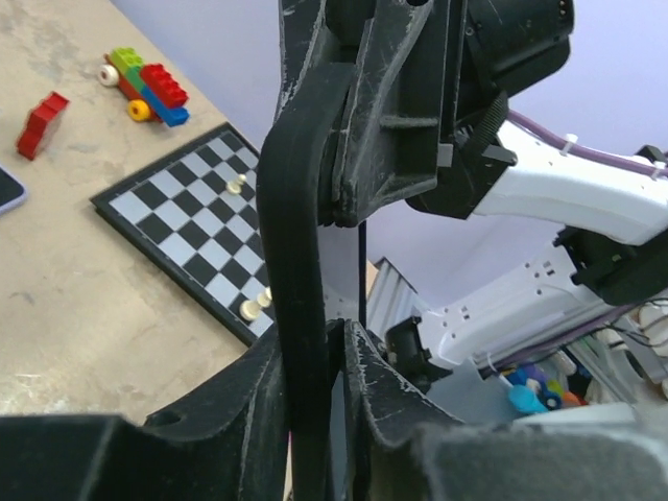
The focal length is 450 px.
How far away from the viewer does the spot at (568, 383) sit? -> roughly 122.4 cm
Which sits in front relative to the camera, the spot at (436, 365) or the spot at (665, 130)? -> the spot at (436, 365)
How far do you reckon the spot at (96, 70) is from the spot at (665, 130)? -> roughly 81.7 cm
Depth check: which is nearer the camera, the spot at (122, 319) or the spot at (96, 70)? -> the spot at (122, 319)
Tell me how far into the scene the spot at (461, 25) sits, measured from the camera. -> roughly 16.9 cm
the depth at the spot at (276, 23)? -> roughly 71.2 cm
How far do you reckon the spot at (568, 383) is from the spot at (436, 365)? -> roughly 89.2 cm
